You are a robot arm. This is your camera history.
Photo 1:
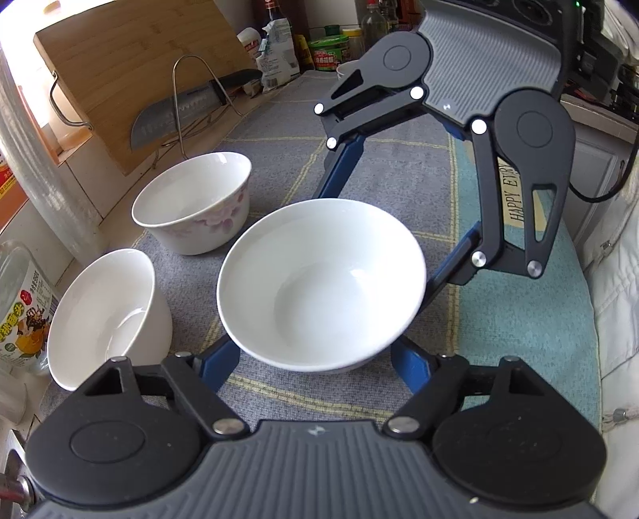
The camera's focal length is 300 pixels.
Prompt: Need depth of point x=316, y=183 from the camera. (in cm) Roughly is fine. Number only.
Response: 29

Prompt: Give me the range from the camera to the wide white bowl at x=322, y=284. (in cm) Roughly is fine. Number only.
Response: 18

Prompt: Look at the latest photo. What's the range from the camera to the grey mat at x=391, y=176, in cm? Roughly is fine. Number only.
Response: 28

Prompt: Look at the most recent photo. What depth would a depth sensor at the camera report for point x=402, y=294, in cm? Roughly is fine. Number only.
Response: 15

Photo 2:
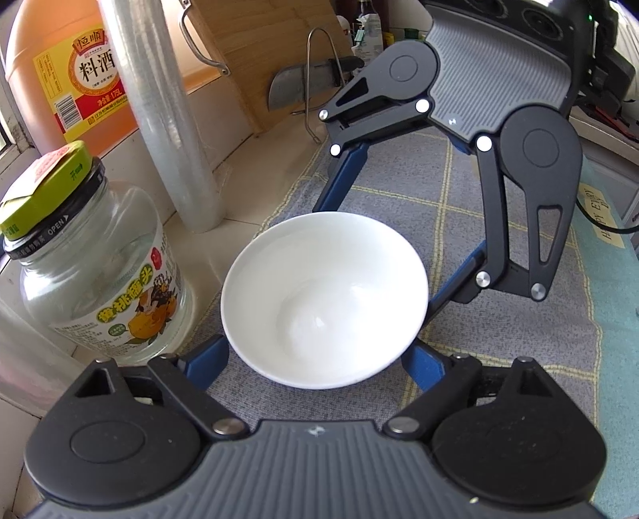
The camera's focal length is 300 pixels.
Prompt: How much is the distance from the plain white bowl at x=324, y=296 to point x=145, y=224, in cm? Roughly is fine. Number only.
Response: 12

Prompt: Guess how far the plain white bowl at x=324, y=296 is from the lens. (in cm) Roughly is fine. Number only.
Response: 19

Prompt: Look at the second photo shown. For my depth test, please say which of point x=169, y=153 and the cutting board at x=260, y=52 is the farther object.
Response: cutting board at x=260, y=52

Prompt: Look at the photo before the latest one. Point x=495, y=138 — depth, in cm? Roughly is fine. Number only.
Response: 11

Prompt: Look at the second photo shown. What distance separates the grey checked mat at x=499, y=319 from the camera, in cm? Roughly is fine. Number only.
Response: 18

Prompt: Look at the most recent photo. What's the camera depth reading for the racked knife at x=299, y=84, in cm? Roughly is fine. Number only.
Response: 32

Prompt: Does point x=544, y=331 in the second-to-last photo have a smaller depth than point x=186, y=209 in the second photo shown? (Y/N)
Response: Y

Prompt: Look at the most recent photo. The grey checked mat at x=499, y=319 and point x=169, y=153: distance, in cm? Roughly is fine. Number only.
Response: 28

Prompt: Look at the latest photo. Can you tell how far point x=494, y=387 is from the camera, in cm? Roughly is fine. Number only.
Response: 9

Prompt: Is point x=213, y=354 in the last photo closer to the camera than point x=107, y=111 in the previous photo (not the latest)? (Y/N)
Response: Y

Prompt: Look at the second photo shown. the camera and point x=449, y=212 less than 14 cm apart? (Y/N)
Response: N

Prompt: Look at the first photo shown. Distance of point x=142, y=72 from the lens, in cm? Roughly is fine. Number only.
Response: 28

